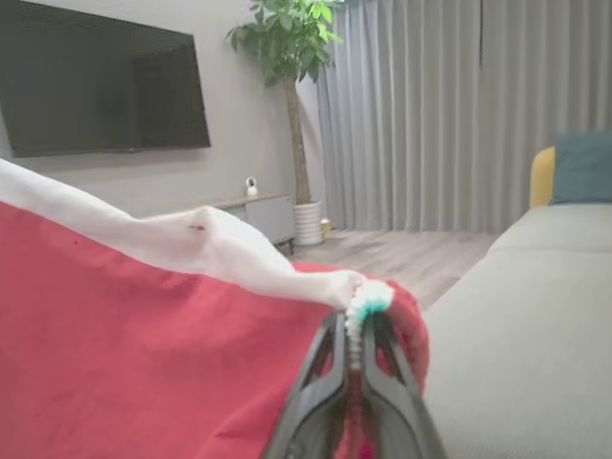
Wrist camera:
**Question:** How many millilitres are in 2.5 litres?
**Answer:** 2500 mL

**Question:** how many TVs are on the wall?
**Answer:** One

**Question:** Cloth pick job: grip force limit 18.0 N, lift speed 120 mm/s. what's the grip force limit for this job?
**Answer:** 18.0 N

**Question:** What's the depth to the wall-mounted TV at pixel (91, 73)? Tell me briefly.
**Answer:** The z-distance from the camera to the wall-mounted TV at pixel (91, 73) is 2.53 m.

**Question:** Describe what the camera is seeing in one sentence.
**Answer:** A gripper holds a red cloth with a white edge in a living room with a grey sofa, a wall-mounted TV, a potted plant and closed curtains.

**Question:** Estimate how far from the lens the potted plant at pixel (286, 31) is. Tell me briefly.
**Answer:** From the viewpoint of this photo, the potted plant at pixel (286, 31) is 3.38 m away.

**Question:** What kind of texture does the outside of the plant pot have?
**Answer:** Horizontal ridges

